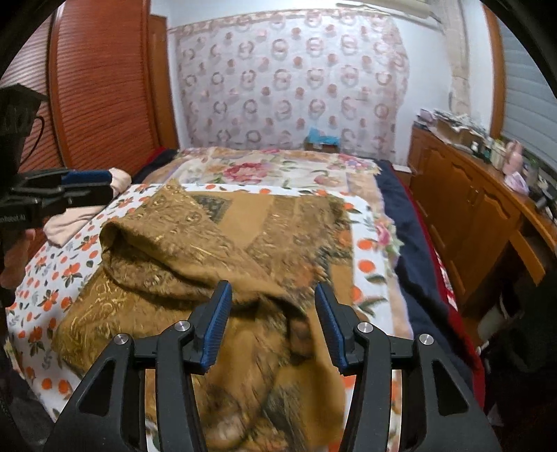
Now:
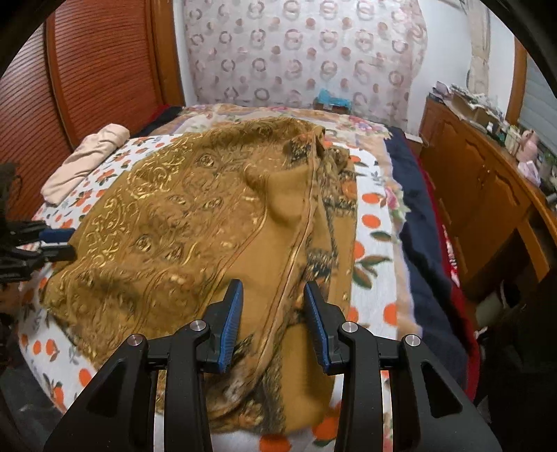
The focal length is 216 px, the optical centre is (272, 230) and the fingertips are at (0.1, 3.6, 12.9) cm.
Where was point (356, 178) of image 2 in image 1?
[351, 226]
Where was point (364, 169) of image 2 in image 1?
[357, 215]
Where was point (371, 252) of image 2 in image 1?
[368, 294]
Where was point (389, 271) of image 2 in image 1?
[385, 309]
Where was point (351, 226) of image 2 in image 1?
[348, 273]
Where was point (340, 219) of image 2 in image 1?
[338, 267]
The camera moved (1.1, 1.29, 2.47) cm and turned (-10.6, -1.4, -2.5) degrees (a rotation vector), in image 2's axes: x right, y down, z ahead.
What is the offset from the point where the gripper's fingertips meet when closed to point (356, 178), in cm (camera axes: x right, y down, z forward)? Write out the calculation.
In image 1: (351, 226)
Lens distortion: too large to triangulate
Depth by eye ≈ 26.0 cm
Right of the camera ≈ 11.0 cm
Down from the camera ≈ -6.8 cm
From the fingertips = (right, down, depth) - fingertips = (11.0, -6.8, 26.0) - (0.1, 3.6, 12.9) = (10.9, -10.4, 13.1) cm
Between the fingers? no
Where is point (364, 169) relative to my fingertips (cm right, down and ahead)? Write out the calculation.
In image 1: (357, 215)
Lens distortion: small
Corrected for the turn = (357, 215) rotated by (10.6, 1.4, 2.5) degrees = (367, 178)
Parallax in y = 178 - 169 = 9 px, too small to triangulate
Depth by eye ≈ 27.5 cm
Right of the camera ≈ 13.0 cm
Down from the camera ≈ -8.7 cm
From the fingertips = (right, down, depth) - fingertips = (13.0, -8.7, 27.5) - (0.1, 3.6, 12.9) = (12.9, -12.3, 14.6) cm
Between the fingers? no
